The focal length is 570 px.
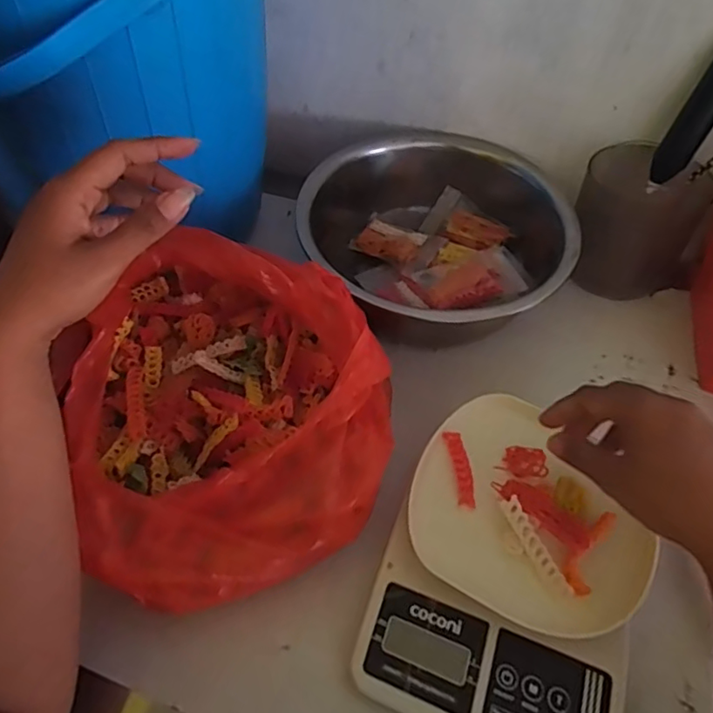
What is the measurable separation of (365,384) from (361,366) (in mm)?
13

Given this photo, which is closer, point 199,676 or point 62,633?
point 62,633

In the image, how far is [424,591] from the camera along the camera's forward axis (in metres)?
0.411

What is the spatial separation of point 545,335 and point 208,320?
314mm

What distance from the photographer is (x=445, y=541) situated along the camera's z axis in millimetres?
405

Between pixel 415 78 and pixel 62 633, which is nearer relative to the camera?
pixel 62 633

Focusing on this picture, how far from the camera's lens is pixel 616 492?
352 mm

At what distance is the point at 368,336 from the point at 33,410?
0.221 metres

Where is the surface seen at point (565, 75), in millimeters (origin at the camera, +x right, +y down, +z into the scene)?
(194, -264, 523)

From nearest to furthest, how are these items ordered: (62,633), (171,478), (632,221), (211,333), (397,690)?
(62,633)
(397,690)
(171,478)
(211,333)
(632,221)

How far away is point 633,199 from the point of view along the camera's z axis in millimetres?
545

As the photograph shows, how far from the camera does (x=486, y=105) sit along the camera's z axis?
56.4cm

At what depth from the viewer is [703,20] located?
1.482 feet

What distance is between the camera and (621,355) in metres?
0.553

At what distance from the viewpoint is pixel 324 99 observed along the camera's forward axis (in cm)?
60.7

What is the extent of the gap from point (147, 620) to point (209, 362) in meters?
0.183

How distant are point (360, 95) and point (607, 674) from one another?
53.8 centimetres

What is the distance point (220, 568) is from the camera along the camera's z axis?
37.9 centimetres

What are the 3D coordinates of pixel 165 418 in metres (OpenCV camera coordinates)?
(-0.148, 0.046, 0.440)

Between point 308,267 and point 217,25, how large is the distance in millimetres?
200

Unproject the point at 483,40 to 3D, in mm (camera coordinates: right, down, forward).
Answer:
(117, -293, 509)

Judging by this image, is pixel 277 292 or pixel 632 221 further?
pixel 632 221

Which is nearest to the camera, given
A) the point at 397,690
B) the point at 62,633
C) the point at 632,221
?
the point at 62,633
